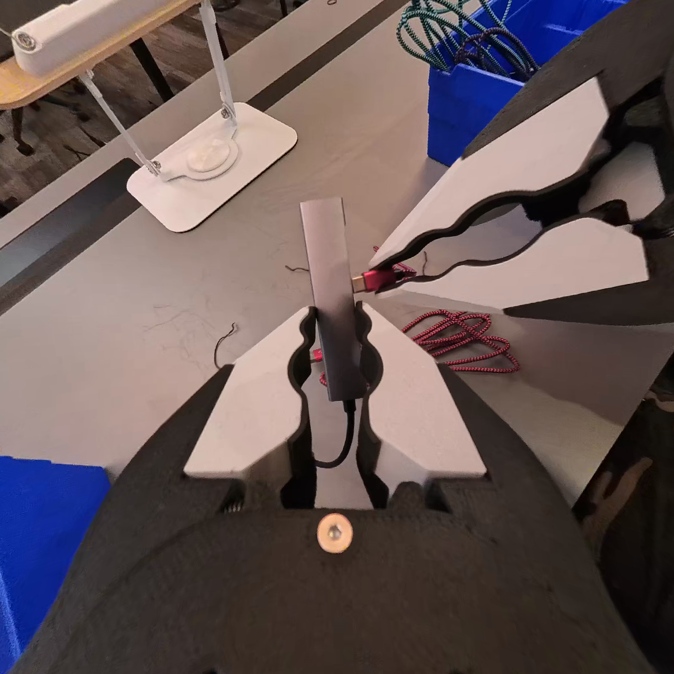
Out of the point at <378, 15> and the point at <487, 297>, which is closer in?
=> The point at <487, 297>.
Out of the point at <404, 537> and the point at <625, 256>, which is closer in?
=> The point at <404, 537>.
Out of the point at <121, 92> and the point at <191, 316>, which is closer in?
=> The point at <191, 316>.
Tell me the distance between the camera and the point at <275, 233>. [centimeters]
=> 34.5 cm.
